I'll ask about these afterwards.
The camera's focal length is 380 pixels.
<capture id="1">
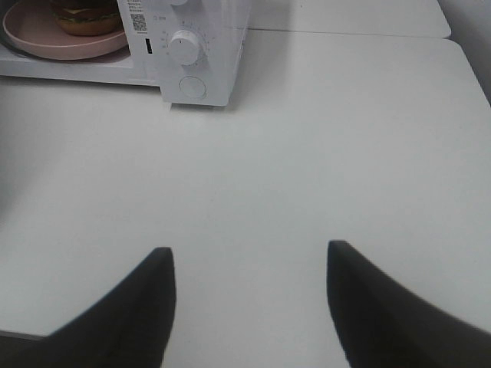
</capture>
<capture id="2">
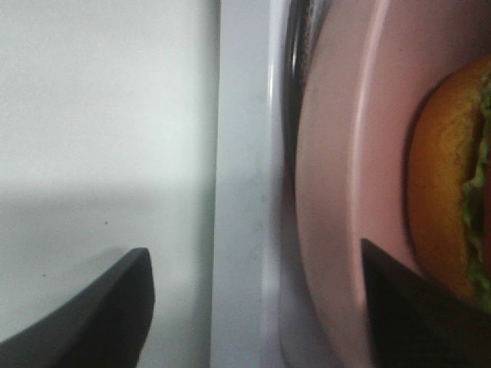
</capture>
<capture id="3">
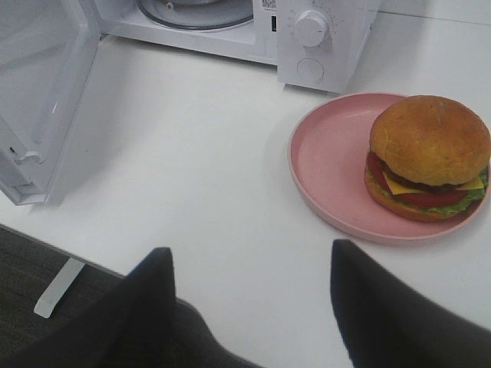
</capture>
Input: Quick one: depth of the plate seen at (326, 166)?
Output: 44.0 centimetres.
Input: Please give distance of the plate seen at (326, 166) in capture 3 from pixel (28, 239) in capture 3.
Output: 34.3 centimetres.
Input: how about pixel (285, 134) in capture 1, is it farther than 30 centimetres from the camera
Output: Yes.
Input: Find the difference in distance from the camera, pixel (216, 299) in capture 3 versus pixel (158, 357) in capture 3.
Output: 25.7 centimetres.
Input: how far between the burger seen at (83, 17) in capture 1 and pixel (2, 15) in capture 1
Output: 19.1 centimetres.
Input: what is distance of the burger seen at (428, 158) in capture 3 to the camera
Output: 33.3 centimetres.
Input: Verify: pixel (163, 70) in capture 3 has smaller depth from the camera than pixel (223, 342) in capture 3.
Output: No.
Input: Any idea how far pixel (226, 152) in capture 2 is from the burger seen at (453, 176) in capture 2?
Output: 7.8 centimetres.
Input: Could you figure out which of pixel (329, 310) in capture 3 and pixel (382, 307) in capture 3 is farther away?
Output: Pixel (329, 310) in capture 3.
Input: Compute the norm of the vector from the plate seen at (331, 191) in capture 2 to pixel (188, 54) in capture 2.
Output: 9.3 centimetres.
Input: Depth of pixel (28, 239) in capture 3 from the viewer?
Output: 43.0 centimetres.
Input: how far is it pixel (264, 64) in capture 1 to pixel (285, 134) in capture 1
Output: 17.1 centimetres.
